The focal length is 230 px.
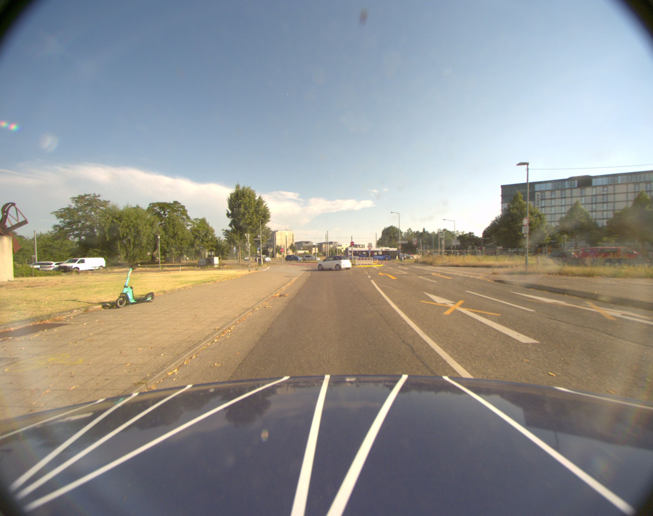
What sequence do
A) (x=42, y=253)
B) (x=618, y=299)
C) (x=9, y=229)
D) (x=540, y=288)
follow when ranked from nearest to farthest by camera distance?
1. (x=618, y=299)
2. (x=540, y=288)
3. (x=9, y=229)
4. (x=42, y=253)

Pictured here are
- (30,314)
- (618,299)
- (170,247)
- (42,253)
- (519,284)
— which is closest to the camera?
(30,314)

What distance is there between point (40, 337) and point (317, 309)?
6.04 metres

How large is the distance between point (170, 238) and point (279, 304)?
4219 centimetres

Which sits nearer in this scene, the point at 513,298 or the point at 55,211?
the point at 513,298

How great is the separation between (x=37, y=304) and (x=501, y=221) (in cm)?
6661

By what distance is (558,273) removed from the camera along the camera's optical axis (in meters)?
13.3

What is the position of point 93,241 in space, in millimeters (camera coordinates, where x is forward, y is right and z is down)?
(40769, -41676, -3329)

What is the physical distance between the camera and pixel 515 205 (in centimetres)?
5148

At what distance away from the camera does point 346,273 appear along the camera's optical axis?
63.5 feet

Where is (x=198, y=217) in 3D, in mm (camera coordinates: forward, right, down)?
(54773, -30767, -10242)

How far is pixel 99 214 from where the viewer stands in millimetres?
36541

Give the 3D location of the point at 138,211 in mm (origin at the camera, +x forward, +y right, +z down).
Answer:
(40102, -33089, -8674)

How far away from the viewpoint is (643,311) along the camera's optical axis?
5.65 meters

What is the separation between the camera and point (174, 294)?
945cm

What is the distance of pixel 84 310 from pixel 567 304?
14061 millimetres

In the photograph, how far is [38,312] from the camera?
614cm

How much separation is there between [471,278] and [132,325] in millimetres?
16226

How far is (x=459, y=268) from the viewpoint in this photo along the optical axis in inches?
962

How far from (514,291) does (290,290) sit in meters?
9.41

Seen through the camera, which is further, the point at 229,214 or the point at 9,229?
the point at 229,214

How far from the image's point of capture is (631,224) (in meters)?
44.7

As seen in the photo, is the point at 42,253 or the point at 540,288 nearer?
the point at 540,288
